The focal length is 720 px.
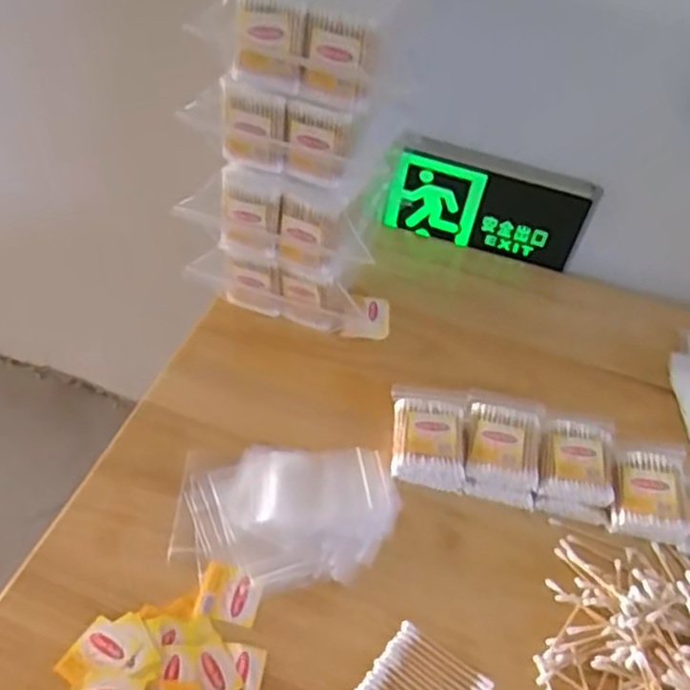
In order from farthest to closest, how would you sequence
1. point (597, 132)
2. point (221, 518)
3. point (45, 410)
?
point (45, 410), point (597, 132), point (221, 518)

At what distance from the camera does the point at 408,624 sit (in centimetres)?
50.8

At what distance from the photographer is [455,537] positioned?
56.6cm

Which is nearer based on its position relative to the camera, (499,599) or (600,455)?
(499,599)

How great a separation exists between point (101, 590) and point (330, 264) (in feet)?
1.07

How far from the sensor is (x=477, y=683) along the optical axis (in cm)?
48.2

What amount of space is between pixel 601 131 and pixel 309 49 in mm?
315

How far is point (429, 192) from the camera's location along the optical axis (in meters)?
0.79

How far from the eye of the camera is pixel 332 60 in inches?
20.86

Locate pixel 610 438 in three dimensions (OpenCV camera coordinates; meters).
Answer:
(0.223, 0.079, 0.603)

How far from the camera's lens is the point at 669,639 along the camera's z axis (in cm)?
49.3

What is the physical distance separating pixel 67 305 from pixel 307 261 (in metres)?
1.37

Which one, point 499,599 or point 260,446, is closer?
point 499,599

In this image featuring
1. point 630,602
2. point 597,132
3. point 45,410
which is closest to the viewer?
point 630,602

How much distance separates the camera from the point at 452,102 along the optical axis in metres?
0.68

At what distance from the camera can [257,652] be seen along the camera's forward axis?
1.598 ft

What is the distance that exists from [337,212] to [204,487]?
256mm

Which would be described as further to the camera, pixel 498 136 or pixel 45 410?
pixel 45 410

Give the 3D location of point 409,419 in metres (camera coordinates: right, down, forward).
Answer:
(0.054, 0.063, 0.603)

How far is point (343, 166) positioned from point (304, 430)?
0.23 metres

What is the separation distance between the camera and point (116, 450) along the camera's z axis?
0.59 m

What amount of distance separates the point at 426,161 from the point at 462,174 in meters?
0.04

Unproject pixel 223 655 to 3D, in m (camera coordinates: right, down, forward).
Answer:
(-0.082, 0.209, 0.483)
